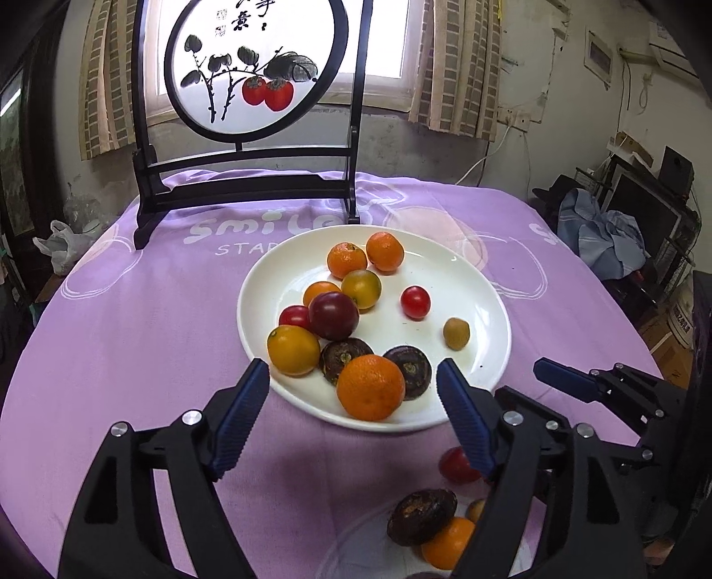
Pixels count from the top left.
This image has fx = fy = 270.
Distance of the small kiwi at pixel x=456, y=333 relative to the tomato at pixel x=456, y=466 (cm)? Leave out the unit.
11.4
Which is nearer to us in this shot, the tomato at pixel x=456, y=466 or the small kiwi at pixel x=456, y=333?
tomato
Where along the depth axis is point x=479, y=446, counting from the camera (cm)? Leave out the unit.
6.8
Depth reading at the round persimmon painting at pixel x=254, y=67 (cm)? Leave out the unit.
25.1
Quick one: depth of point x=580, y=382 (cm)? Leave out the unit.
12.5
Distance from the white plate at pixel x=485, y=307 to the passion fruit at pixel x=421, y=517 (cm)? Leave out the unit.
21.2
the depth at the white plate at pixel x=485, y=307 (cm)? Leave out the unit.
26.2
depth from camera for point x=325, y=484
Measure in cm. Leave out the unit.
15.0
